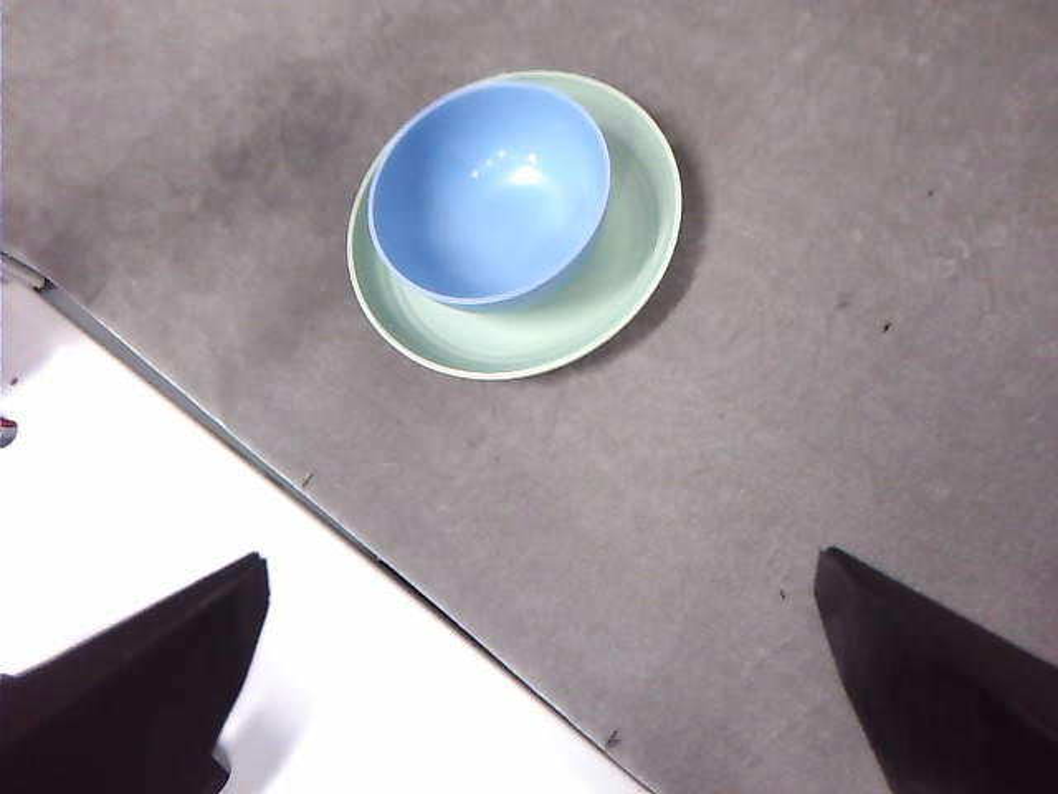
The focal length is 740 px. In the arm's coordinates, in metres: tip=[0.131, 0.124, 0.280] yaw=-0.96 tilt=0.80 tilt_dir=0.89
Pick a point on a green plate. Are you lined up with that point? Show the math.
Green plate: at (638, 214)
Going straight down, the gripper lands at: (685, 658)
Error right in the picture ≈ -0.009 m
Error up in the picture ≈ 0.242 m
Picture right, in the arm's axes = (cos(yaw), sin(yaw)) = (cos(-0.96), sin(-0.96)) = (0.574, -0.819)
Picture up, in the arm's axes = (-sin(yaw), cos(yaw)) = (0.819, 0.574)
Move = error right × picture right + error up × picture up = -0.009 × (0.574, -0.819) + 0.242 × (0.819, 0.574) = (0.193, 0.146) m
Target = tip + move = (0.131, 0.124) + (0.193, 0.146) = (0.324, 0.270) m
Length of the move = √(0.193² + 0.146²) = 0.242 m
Lined up (within 0.02 m)? 0.242 ≥ 0.02, so no
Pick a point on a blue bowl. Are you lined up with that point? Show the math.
Blue bowl: at (490, 192)
Going straight down, the gripper lands at: (685, 658)
Error right in the picture ≈ -0.096 m
Error up in the picture ≈ 0.264 m
Picture right, in the arm's axes = (cos(yaw), sin(yaw)) = (cos(-0.96), sin(-0.96)) = (0.574, -0.819)
Picture up, in the arm's axes = (-sin(yaw), cos(yaw)) = (0.819, 0.574)
Move = error right × picture right + error up × picture up = -0.096 × (0.574, -0.819) + 0.264 × (0.819, 0.574) = (0.161, 0.230) m
Target = tip + move = (0.131, 0.124) + (0.161, 0.230) = (0.292, 0.354) m
Length of the move = √(0.161² + 0.230²) = 0.281 m
Lined up (within 0.02 m)? 0.281 ≥ 0.02, so no
